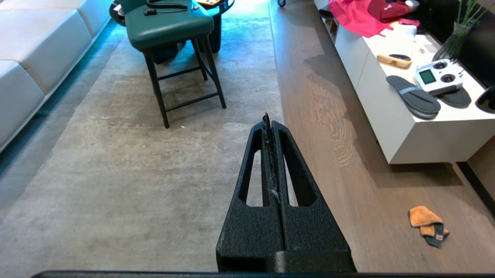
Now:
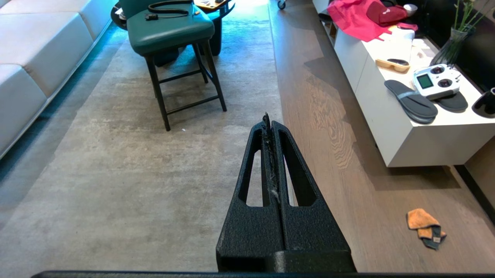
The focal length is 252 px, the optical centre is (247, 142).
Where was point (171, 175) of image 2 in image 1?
[169, 172]
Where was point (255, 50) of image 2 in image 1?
[255, 47]
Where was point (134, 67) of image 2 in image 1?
[133, 65]
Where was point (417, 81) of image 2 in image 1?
[420, 76]
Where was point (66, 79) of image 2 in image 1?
[64, 76]
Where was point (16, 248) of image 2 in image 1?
[13, 246]
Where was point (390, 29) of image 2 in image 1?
[391, 25]
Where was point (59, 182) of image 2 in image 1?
[57, 179]
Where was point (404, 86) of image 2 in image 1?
[406, 81]
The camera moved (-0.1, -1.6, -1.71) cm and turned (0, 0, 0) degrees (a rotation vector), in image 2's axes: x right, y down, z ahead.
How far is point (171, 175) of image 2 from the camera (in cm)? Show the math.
Same point in image 1: (169, 172)
Lens distortion: small
Corrected for the turn = (169, 172) rotated by (0, 0, 0) degrees = (169, 172)
Parallax in y = 172 − 175 = -3 px, too small to triangulate
Estimated depth ≈ 140.3 cm
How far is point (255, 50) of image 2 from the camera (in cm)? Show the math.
Same point in image 1: (255, 47)
Lens distortion: small
Corrected for the turn = (255, 47) rotated by (0, 0, 0) degrees = (255, 47)
Parallax in y = 47 − 50 = -3 px, too small to triangulate
Estimated depth ≈ 222.3 cm
